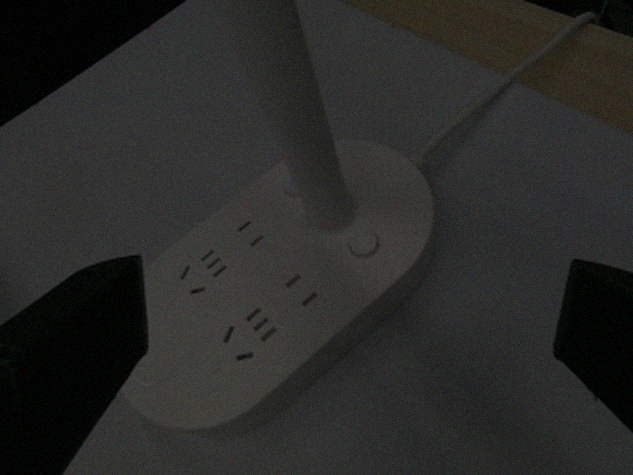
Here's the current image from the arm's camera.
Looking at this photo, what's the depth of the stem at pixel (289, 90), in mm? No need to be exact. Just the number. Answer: 141
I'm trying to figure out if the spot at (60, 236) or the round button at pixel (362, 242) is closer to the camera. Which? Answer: round button at pixel (362, 242)
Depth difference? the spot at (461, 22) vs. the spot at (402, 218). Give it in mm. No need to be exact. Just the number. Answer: 105
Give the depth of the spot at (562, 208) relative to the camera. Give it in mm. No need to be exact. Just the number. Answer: 222
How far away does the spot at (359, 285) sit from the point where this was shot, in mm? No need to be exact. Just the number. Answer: 193
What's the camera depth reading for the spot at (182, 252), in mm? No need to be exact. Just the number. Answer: 226
